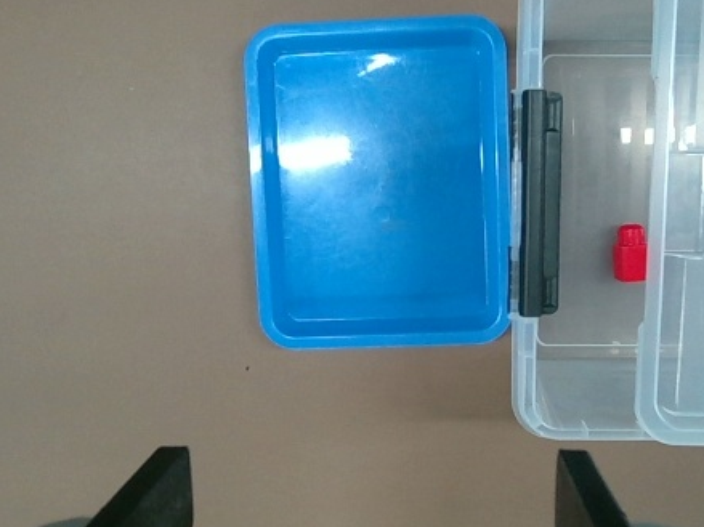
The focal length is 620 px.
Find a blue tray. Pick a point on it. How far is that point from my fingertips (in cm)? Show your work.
Where the fingertips would meet: at (373, 486), depth: about 16.4 cm
Blue tray: at (377, 117), depth: about 65.0 cm
Ahead = object depth - fingertip depth = 65.0 - 16.4 = 48.6 cm
Right of the fingertips: about -2.6 cm
Down from the fingertips: about -20.3 cm
Straight-line distance = sqrt(ahead^2 + right^2 + down^2) = sqrt(48.6^2 + (-2.6)^2 + (-20.3)^2) = 52.7 cm
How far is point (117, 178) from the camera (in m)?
0.660
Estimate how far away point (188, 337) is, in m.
0.674
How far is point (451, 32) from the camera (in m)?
0.620
